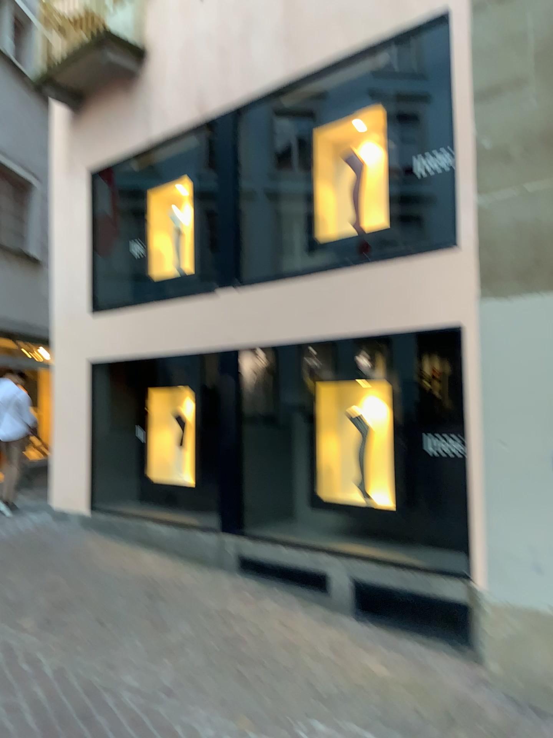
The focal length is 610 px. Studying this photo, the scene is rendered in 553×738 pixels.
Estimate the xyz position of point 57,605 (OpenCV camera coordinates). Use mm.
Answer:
(-1656, 1857, 4652)

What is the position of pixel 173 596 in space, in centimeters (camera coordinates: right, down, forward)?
(-82, 189, 490)

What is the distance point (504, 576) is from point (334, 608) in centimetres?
147

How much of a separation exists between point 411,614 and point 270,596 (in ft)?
3.84

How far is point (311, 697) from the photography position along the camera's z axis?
11.6 feet

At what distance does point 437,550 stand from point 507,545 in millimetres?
905

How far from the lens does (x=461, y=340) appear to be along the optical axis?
393 centimetres

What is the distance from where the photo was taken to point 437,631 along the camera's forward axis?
416 cm

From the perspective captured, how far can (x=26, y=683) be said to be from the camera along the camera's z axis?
139 inches

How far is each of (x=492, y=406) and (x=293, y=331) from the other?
69.8 inches

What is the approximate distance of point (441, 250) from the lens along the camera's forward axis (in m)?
4.26

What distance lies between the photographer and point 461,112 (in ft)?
13.5

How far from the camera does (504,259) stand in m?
3.82

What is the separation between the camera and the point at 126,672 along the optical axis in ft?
12.3

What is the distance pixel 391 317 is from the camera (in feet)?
14.6

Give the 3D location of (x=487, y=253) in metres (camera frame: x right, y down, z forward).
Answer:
(1.34, -0.68, 3.87)

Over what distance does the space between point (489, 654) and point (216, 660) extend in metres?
1.70
